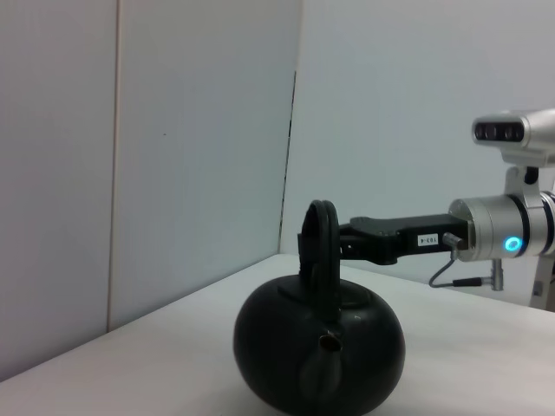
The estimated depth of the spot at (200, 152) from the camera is 669 mm.
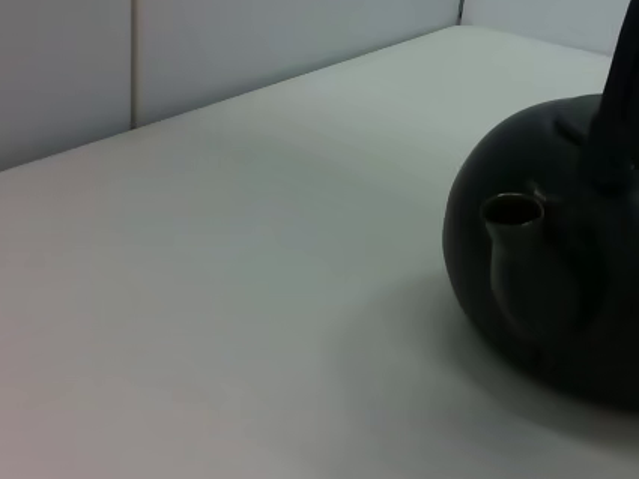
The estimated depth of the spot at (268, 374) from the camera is 315 mm.
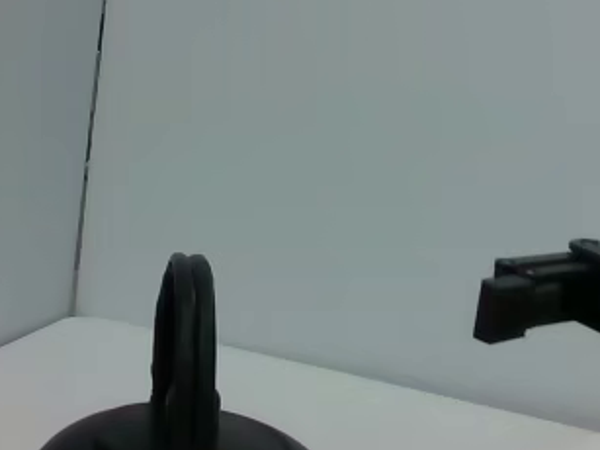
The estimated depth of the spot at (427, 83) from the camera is 818 mm.
